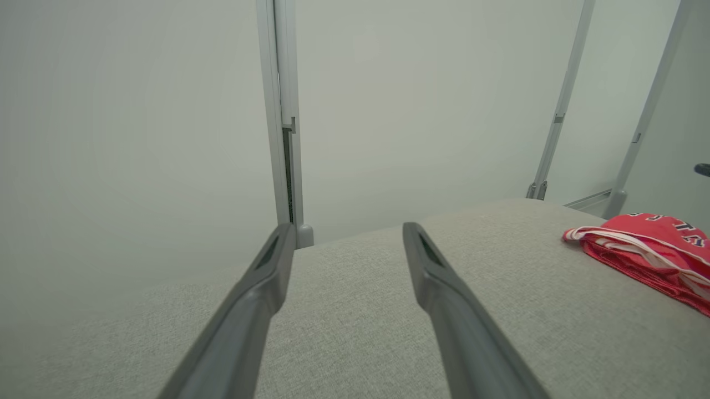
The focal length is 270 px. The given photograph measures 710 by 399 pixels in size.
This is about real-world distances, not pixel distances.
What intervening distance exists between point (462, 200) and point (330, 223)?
49.1cm

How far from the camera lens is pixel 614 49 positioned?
0.97 meters

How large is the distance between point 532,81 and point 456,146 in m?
0.35

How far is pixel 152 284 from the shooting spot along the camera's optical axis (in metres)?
0.58

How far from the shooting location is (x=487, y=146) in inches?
34.84

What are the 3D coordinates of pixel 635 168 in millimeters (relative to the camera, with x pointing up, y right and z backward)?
(164, 1007, -926)

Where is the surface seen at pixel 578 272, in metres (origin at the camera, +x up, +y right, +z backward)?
(-0.069, 0.261, -0.309)

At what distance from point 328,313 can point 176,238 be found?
1.566 feet

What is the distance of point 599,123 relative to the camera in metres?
1.13

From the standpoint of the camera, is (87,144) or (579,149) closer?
(87,144)

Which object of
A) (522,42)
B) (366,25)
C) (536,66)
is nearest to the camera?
(366,25)

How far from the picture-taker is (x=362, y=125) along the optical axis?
660 millimetres

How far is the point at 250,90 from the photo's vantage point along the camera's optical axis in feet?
1.72

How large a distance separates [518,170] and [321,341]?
3.484 ft

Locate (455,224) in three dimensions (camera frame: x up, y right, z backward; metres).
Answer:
(-0.018, 0.164, -0.439)

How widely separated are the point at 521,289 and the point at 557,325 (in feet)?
0.16

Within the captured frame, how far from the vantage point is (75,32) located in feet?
1.25

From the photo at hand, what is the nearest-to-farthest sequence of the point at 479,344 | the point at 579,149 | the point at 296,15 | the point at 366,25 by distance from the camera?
1. the point at 479,344
2. the point at 296,15
3. the point at 366,25
4. the point at 579,149

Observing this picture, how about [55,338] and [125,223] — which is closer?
[55,338]

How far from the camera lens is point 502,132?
0.89m

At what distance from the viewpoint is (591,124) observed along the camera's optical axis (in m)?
1.10

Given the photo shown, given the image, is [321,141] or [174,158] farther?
[321,141]

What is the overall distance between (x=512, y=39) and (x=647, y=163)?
2.194 feet
